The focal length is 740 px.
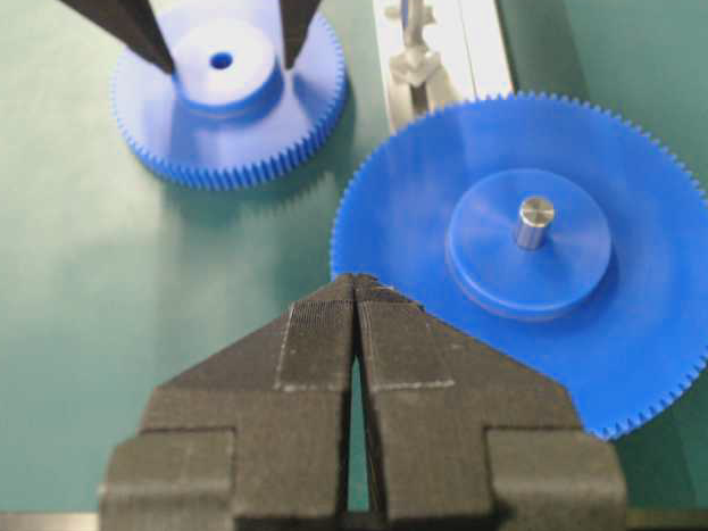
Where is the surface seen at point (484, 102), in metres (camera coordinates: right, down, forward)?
(0.054, -0.067, 0.307)

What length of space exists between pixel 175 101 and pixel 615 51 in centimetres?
22.1

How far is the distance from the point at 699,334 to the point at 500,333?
0.070 metres

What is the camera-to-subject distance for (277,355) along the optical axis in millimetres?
107

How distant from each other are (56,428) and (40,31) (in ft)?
0.735

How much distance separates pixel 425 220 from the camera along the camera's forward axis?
29.0cm

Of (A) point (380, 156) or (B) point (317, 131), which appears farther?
(B) point (317, 131)

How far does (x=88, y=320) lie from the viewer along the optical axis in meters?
0.329

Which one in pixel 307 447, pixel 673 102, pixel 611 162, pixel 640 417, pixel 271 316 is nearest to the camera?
pixel 307 447

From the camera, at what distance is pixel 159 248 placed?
0.342 m

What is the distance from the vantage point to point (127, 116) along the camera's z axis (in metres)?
0.359

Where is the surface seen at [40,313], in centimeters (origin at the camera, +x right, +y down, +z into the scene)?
(-14.1, 2.2, 33.1)

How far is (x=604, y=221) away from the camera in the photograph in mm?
276

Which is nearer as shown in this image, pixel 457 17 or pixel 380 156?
pixel 380 156

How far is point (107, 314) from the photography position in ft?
1.081

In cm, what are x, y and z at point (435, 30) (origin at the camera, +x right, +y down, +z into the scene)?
(4.2, -12.2, 38.4)

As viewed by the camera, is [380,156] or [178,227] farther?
[178,227]

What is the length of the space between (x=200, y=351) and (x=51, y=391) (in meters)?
0.065

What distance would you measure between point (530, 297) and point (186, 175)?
0.171m

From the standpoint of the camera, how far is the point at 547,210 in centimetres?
26.0

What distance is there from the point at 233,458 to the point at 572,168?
24.5 cm

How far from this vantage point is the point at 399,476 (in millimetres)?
80

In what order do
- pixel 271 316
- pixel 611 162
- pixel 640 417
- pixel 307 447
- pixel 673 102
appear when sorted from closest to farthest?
pixel 307 447 → pixel 640 417 → pixel 611 162 → pixel 271 316 → pixel 673 102
